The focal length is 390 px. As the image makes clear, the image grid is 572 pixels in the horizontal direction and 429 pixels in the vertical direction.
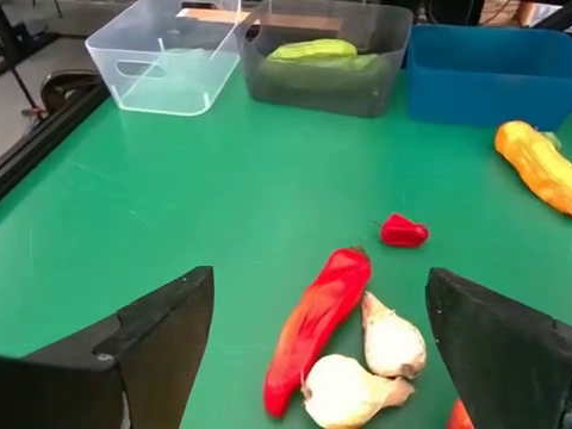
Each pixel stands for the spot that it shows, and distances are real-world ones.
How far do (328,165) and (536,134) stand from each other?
8.19 inches

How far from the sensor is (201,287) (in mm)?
94

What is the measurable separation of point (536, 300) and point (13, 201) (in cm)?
46.9

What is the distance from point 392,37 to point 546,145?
0.825ft

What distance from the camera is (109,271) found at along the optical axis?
12.39 inches

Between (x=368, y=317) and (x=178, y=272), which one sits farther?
(x=178, y=272)

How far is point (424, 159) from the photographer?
16.07 inches

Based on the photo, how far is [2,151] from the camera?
1.833 meters

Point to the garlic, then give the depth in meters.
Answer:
(391,337), 0.236 meters

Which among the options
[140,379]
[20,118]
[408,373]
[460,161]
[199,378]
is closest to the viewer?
[140,379]

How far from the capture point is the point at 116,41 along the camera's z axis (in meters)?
0.479

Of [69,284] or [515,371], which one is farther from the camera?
[69,284]

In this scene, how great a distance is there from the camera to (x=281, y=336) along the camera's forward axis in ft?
0.818

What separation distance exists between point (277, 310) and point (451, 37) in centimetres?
41.1

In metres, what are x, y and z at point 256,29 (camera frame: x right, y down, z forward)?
(-0.040, -0.254, 0.530)

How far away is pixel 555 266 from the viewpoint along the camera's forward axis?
0.312m

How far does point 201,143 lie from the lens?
43.3cm

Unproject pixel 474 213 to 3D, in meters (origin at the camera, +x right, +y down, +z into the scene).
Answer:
(0.173, -0.001, 0.353)
